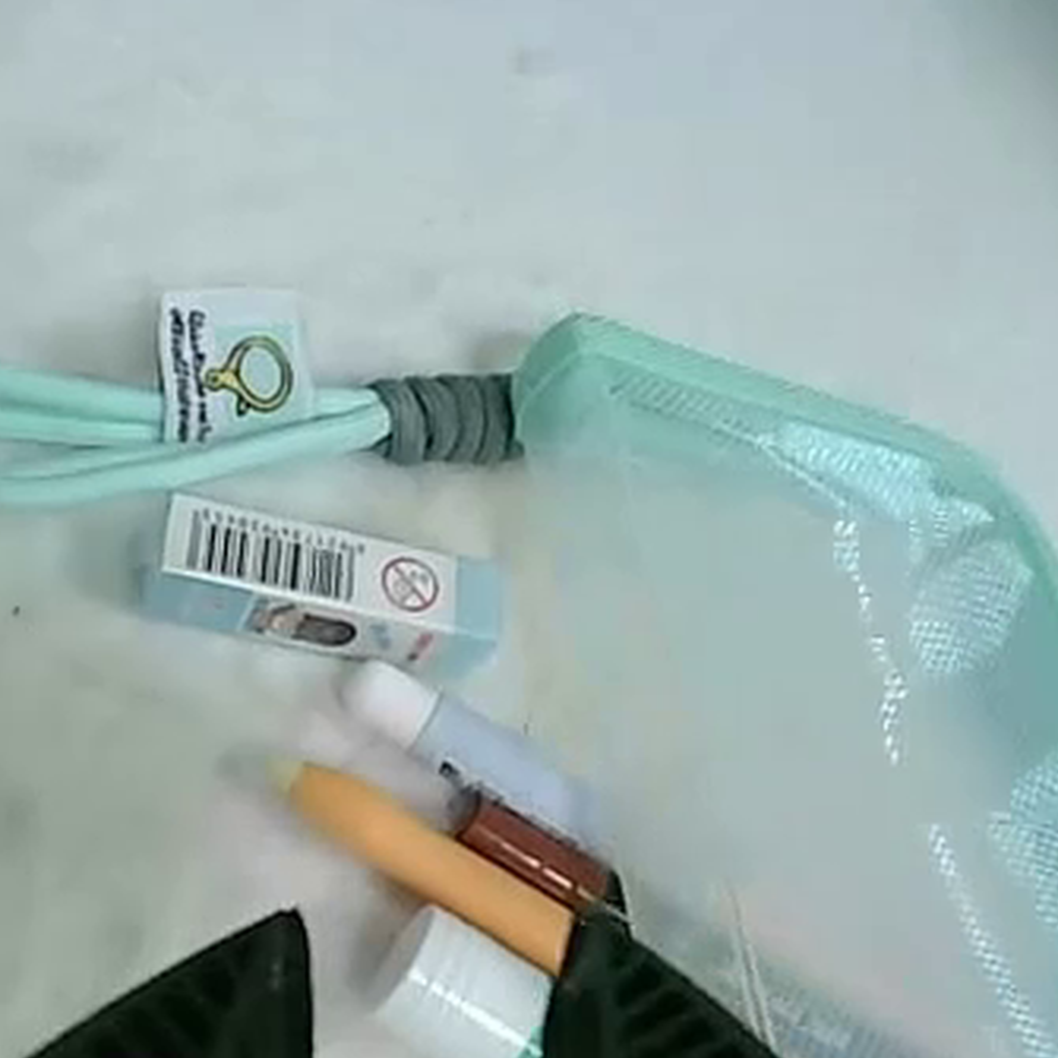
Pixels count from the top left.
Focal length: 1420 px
**From this photo, how wide is the barcoded label near (317, 582)? Reply in plain English.**
2.0 centimeters

**What would the barcoded label near (317, 582) measure tip to tip? Reply in plain English.**
Best guess, 5.7 centimeters.

**Estimate depth: the barcoded label near (317, 582). Reply in plain English.**
It's 22.6 centimeters away.

**Please estimate how far the orange pencil near (402, 847) lies from the barcoded label near (317, 582). Reply in plain English.**
That's roughly 4.4 centimeters.

